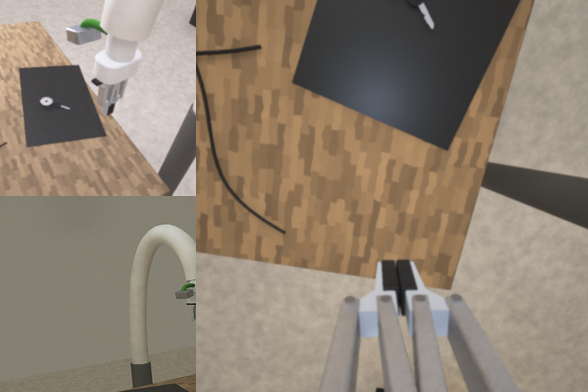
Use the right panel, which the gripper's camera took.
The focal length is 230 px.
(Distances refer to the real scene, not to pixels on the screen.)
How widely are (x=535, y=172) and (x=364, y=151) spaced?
475 mm

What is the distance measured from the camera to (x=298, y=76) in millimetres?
268

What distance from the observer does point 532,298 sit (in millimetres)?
1397

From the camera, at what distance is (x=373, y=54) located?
0.891ft

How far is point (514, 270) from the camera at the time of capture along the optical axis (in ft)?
4.403

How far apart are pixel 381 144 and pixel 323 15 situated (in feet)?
0.511

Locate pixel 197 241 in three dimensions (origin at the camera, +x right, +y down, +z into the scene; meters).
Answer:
(-0.277, 0.064, 0.300)

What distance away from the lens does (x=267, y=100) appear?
0.271 meters

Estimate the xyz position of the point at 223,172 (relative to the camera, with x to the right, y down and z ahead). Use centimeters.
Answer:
(-22.3, -3.1, 28.4)

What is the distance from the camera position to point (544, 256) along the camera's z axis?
133.9 cm

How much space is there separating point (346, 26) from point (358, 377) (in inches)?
70.06

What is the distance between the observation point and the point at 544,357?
59.24 inches

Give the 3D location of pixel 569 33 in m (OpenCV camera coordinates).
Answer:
(0.760, -0.704, 1.093)

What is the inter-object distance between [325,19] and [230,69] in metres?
0.125

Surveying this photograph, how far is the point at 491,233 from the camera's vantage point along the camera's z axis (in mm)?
1277

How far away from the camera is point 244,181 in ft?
0.948
